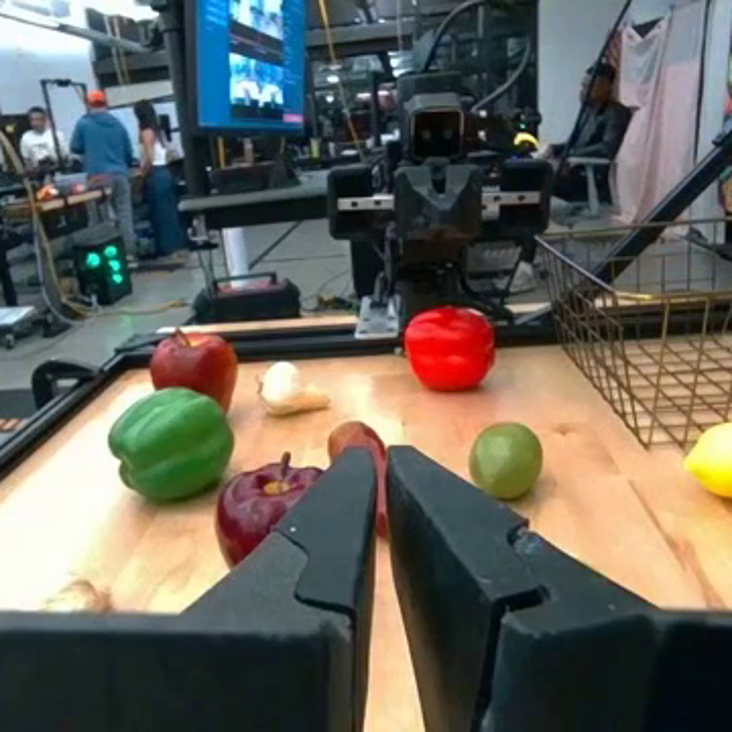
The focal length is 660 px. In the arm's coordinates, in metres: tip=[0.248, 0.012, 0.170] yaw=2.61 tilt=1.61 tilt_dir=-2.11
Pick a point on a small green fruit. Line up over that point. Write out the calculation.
Small green fruit: pixel (503, 456)
Where the gripper would land: below the image
Error right in the image ≈ 0.095 m
Error up in the image ≈ 0.304 m
Image right, in the arm's axes = (cos(yaw), sin(yaw)) = (cos(2.61), sin(2.61)) = (-0.862, 0.507)
Image up, in the arm's axes = (-sin(yaw), cos(yaw)) = (-0.507, -0.862)
Move = error right · image right + error up · image up = 0.095 · (-0.862, 0.507) + 0.304 · (-0.507, -0.862) = (-0.236, -0.214) m
Goal = tip + move = (0.248, 0.012) + (-0.236, -0.214) = (0.012, -0.202) m
Distance to move = √((-0.236)² + (-0.214)²) = 0.319 m
Lined up before the move (within 0.02 m)? 0.319 ≥ 0.02, so no
